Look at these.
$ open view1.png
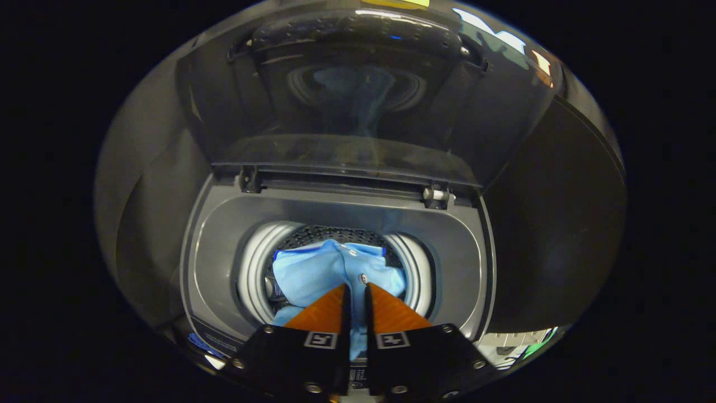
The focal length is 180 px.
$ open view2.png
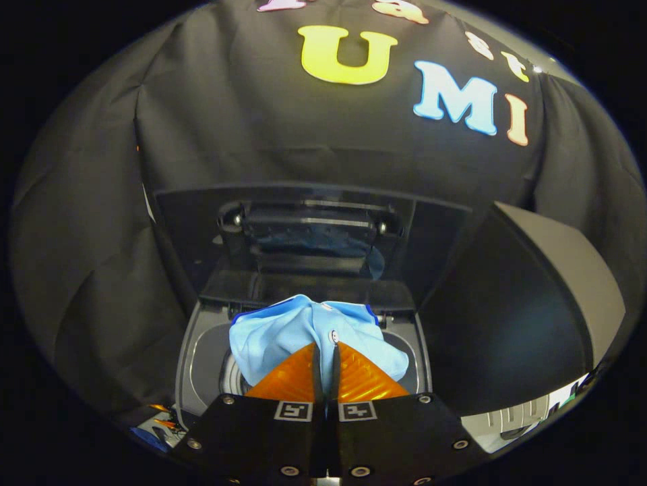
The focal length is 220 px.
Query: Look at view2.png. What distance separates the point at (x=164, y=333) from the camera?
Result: 55.6 centimeters.
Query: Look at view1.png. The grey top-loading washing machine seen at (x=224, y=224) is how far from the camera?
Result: 17.6 centimeters.
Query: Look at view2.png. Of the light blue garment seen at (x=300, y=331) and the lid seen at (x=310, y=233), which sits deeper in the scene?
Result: The lid.
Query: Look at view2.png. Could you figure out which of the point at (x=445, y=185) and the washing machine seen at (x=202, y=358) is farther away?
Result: The point at (x=445, y=185).
